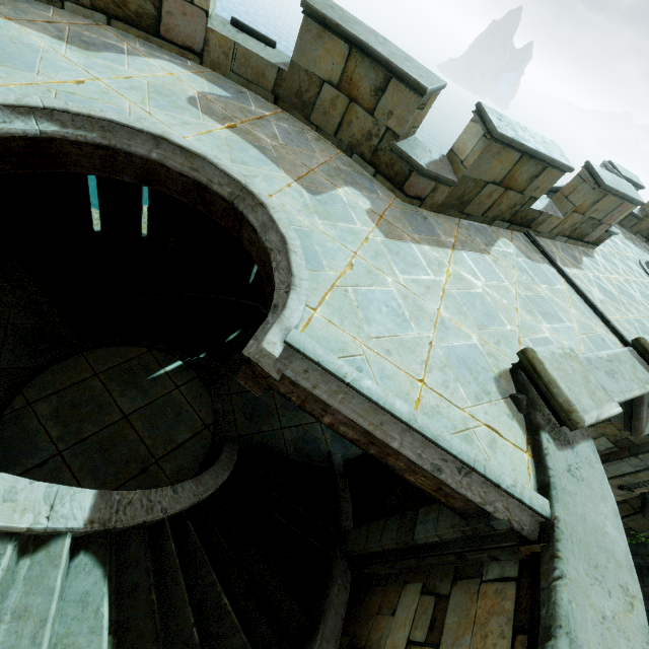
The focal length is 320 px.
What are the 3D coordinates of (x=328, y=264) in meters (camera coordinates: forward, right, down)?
(3.59, 0.04, -0.67)

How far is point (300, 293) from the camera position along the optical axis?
304 cm

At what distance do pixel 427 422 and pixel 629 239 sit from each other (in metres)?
15.1

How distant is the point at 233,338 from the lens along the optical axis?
26.4 ft

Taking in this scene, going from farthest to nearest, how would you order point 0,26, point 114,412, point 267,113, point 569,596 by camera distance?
1. point 114,412
2. point 267,113
3. point 0,26
4. point 569,596

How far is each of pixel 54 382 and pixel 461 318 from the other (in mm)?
6798

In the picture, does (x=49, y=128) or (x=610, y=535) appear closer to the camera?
(x=610, y=535)

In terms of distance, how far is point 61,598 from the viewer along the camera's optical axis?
7.33 feet

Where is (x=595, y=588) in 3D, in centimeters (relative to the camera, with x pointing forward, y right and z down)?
(239, 200, 194)

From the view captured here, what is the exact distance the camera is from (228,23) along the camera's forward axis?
17.4 feet

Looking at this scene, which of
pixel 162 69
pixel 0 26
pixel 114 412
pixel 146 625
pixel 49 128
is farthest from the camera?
pixel 114 412

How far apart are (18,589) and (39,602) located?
5.9 inches

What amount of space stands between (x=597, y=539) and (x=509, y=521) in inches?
28.4

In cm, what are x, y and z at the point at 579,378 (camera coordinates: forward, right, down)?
(360, 283, 60)

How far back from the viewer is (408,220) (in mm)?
5133

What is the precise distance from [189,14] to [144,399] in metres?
6.36

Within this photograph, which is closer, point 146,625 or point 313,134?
point 146,625

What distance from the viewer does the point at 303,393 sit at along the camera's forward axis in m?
2.86

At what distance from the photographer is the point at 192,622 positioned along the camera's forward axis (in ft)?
9.29

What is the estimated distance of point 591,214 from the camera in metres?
7.50

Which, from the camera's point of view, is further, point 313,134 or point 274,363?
point 313,134

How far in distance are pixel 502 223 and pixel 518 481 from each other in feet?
18.4

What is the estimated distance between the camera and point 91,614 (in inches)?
89.0
